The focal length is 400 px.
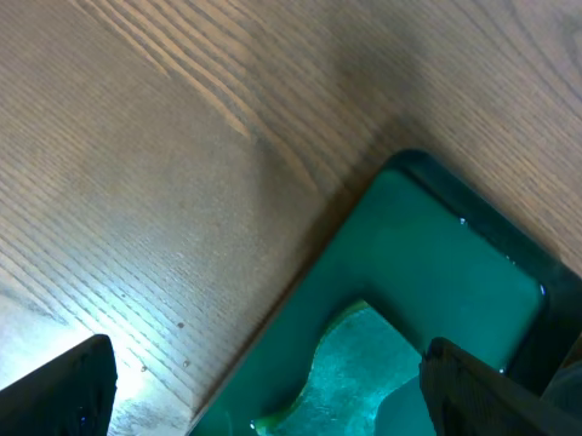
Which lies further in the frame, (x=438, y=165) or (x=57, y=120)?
(x=438, y=165)

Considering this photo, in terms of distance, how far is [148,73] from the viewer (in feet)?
0.920

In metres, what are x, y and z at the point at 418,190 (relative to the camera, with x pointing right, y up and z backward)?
(0.098, 0.021, -0.309)

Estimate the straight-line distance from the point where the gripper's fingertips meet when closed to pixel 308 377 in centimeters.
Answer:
19.1

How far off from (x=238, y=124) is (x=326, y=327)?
164 millimetres

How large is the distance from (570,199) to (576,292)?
85 mm

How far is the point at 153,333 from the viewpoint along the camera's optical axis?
27.1 cm

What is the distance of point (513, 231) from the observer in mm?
306

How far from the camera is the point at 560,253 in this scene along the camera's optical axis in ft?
1.094

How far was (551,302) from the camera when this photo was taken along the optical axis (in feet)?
1.042

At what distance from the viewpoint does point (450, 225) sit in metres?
0.314

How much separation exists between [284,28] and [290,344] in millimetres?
238

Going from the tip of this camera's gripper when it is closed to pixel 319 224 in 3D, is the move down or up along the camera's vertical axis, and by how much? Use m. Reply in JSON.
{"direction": "up", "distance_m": 0.029}

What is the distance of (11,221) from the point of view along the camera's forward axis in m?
0.258

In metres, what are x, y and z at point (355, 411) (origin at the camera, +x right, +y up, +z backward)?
(0.043, -0.131, -0.267)

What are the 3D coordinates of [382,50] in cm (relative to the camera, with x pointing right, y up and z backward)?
(7.2, 13.3, -31.5)

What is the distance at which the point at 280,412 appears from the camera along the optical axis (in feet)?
0.894

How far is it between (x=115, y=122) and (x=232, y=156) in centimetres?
8.6

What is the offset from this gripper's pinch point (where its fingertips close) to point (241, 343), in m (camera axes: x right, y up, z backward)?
(-0.030, -0.056, -0.187)

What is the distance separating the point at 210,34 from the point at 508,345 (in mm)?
333

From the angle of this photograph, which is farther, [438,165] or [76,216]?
[438,165]

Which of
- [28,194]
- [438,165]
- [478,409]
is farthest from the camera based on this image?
[438,165]

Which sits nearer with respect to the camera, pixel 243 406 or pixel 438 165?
pixel 243 406

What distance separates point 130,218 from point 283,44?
17.3 centimetres

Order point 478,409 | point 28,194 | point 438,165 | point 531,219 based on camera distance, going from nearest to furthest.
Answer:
point 478,409 → point 28,194 → point 438,165 → point 531,219

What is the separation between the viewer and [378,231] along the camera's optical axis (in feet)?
0.994

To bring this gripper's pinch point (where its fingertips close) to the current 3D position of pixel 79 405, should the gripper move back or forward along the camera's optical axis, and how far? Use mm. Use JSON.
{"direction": "back", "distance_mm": 18}
